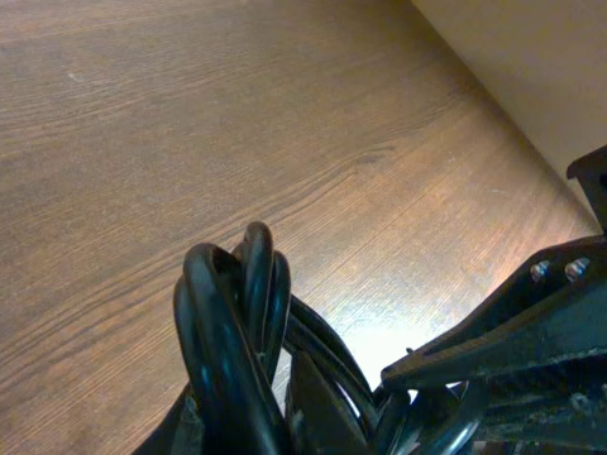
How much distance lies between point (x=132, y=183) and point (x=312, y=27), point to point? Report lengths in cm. 40.2 cm
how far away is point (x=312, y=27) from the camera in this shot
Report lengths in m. 0.611 m
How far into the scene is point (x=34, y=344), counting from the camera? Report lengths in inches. 10.3 in
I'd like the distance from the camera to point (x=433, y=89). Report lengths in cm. 71.7 cm
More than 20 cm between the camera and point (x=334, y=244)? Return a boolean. true
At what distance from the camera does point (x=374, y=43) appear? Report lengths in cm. 68.3 cm
